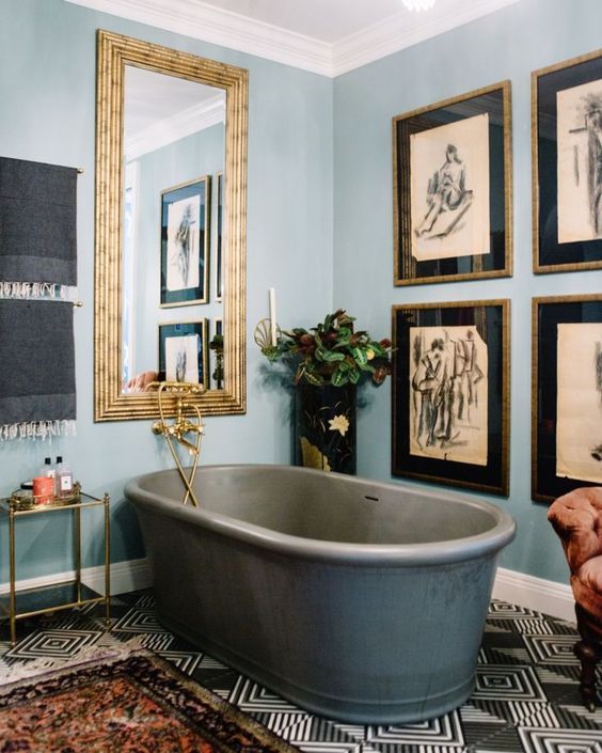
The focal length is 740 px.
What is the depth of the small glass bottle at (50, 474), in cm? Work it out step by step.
Endpoints: (50, 457), (51, 493)
True span: about 14.9 cm
Apparent span = sqrt((51 - 50)^2 + (493 - 457)^2) = 36 px
Depth = focal length * true span / apparent span = 740 * 14.9 / 36 = 306.3 cm
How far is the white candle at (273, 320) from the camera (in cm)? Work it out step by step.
Endpoints: (271, 287), (274, 346)
True span: about 30.2 cm
Apparent span = sqrt((274 - 271)^2 + (346 - 287)^2) = 59 px
Depth = focal length * true span / apparent span = 740 * 30.2 / 59 = 378.8 cm
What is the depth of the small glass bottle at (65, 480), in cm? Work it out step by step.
Endpoints: (61, 456), (63, 499)
True span: about 17.5 cm
Apparent span = sqrt((63 - 61)^2 + (499 - 456)^2) = 43 px
Depth = focal length * true span / apparent span = 740 * 17.5 / 43 = 301.2 cm
